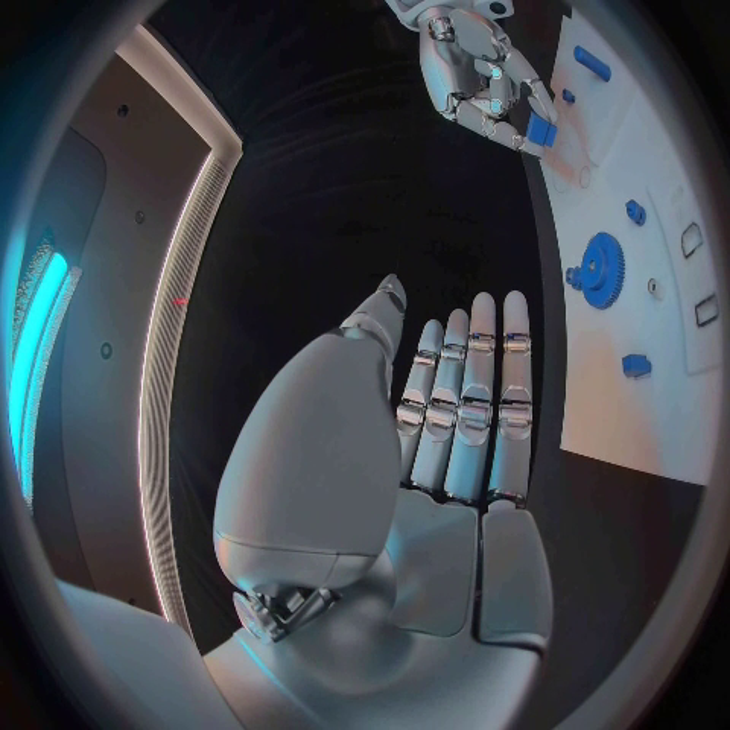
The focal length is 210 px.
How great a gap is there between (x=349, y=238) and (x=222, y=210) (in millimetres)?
1142

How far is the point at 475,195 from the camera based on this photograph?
0.652 m

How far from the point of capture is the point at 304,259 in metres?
0.835

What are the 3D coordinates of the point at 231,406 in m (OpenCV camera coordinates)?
(-0.662, 0.157, 0.870)

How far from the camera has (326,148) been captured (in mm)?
921

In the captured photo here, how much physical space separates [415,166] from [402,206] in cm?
20.9

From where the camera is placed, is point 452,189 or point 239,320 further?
point 239,320

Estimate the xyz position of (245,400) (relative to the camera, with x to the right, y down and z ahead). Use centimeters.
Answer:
(-56.2, 12.6, 84.6)

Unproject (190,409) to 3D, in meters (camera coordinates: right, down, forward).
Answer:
(-0.964, 0.189, 0.870)

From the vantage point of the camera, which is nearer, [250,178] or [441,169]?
[441,169]

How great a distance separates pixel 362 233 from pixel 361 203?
14.1 centimetres

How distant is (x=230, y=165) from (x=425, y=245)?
1.579 metres

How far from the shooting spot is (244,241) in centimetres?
98.4

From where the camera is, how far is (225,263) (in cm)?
100.5

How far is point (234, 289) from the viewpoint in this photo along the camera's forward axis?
94.8 cm

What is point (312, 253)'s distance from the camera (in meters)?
0.827

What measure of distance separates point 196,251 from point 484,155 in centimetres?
168.8

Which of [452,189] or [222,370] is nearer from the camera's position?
[452,189]

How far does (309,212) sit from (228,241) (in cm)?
61.0

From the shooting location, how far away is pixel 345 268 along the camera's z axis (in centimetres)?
76.9

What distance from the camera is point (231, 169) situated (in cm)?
109.5
